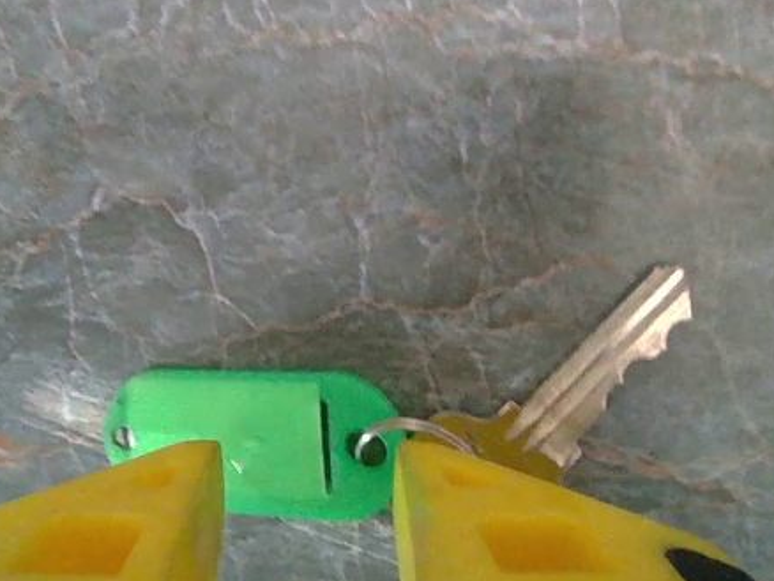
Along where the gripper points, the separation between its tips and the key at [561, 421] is 5 mm.
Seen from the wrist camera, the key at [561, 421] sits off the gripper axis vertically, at 4 mm up.
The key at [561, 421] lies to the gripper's right.
